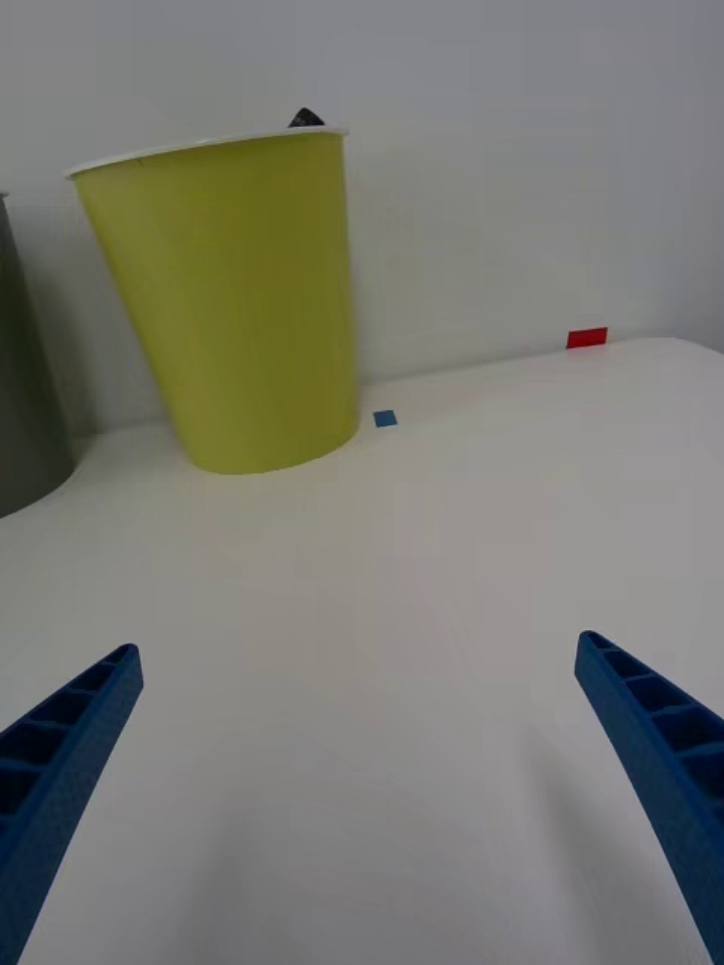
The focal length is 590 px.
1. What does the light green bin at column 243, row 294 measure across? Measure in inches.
Side to side, the width of the light green bin at column 243, row 294 is about 6.6 inches.
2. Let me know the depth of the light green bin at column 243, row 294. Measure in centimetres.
From the viewpoint of this photo, the light green bin at column 243, row 294 is 40.2 centimetres away.
